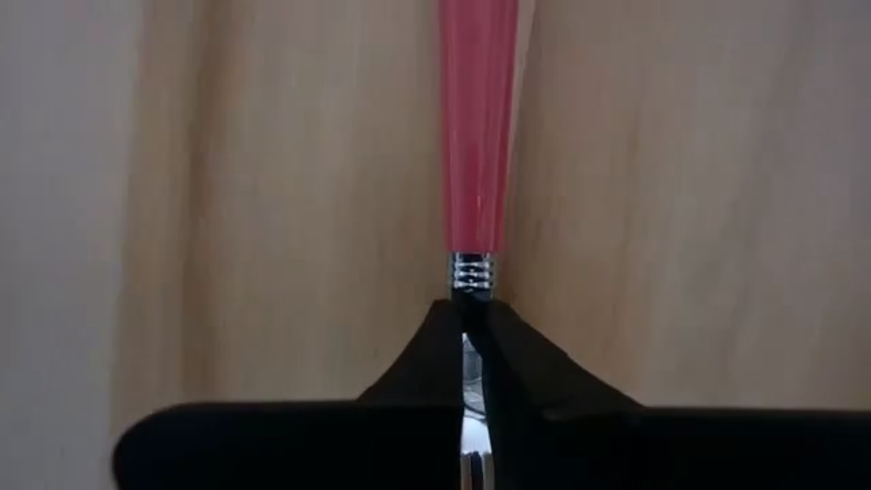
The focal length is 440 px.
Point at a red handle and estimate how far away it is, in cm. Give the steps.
Location: (472, 196)
Edges: (442, 126), (509, 126)
Size in the image = 509 - 442 = 67 px
Real size ≈ 1.6 cm
Distance from the camera = focal length * real size / size in the image = 440 * 1.6 / 67 = 10.5 cm
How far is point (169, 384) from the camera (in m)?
0.11
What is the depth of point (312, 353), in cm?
11.4
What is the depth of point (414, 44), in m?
0.11
